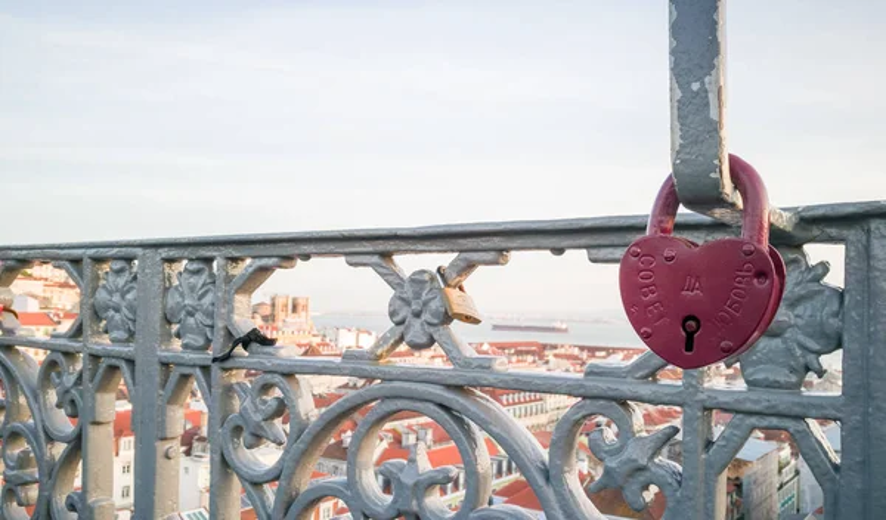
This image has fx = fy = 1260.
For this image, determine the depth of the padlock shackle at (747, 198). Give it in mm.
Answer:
610
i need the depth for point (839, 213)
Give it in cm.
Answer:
73.0
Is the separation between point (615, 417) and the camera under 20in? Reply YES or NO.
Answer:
NO.
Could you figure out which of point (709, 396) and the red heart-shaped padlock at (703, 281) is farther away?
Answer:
point (709, 396)
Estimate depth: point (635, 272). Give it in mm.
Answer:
601
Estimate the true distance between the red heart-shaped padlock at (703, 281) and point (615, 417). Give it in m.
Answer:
0.241
